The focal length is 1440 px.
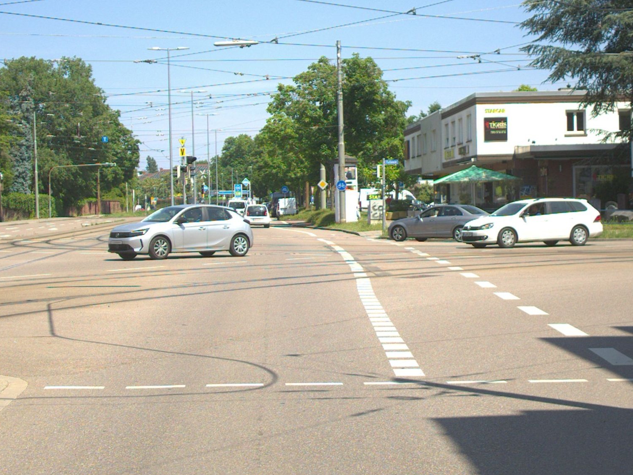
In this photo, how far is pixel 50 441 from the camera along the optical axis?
369 inches

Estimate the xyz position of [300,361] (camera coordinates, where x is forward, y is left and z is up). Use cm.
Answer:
(1374, 15, -117)

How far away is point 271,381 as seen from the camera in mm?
12258

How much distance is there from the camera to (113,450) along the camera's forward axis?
29.4ft

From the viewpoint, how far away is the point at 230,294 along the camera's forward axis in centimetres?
2348

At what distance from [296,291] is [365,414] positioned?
44.0 ft

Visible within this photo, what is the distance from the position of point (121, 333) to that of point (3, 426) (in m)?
6.79

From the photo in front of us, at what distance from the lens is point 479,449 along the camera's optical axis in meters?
8.97

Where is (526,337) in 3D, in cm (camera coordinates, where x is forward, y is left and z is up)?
(1586, -231, -109)

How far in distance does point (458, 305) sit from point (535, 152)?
180ft

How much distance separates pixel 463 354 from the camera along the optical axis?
14.1m

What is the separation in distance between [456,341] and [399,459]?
22.7ft

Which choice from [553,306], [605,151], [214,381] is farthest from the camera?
[605,151]

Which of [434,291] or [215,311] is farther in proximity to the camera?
[434,291]

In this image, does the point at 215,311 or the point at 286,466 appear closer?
the point at 286,466

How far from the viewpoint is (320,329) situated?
1691 cm

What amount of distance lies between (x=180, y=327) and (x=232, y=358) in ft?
11.1

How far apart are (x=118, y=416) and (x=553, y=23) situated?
188 ft

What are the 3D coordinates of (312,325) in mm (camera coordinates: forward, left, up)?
(17634, 53, -1070)

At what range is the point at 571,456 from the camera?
8.81 m

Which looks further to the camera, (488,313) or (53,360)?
(488,313)

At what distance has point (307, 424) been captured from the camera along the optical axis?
10.0 meters

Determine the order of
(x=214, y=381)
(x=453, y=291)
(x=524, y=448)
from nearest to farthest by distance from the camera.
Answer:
(x=524, y=448) → (x=214, y=381) → (x=453, y=291)
